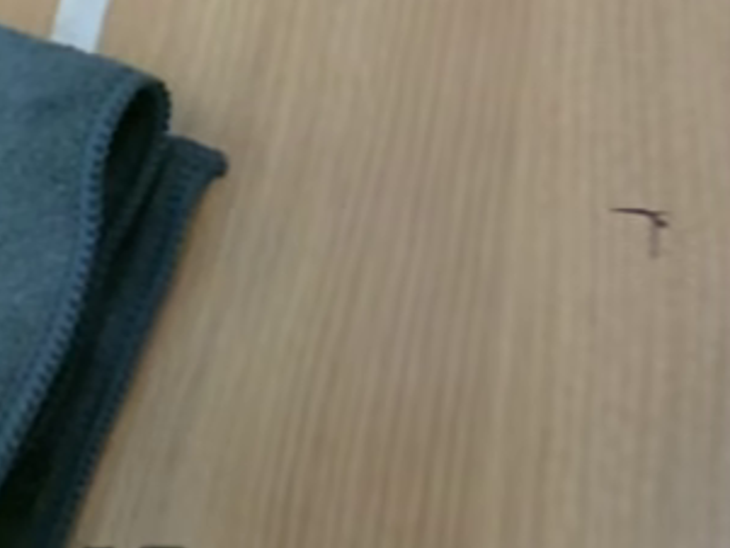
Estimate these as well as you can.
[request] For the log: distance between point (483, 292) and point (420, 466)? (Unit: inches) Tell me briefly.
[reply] About 1.4 inches apart.
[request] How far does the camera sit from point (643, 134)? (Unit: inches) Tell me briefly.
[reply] Depth: 7.7 inches.
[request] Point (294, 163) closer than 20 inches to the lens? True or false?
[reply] true
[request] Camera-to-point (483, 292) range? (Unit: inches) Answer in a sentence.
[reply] It's roughly 7.3 inches from the lens.
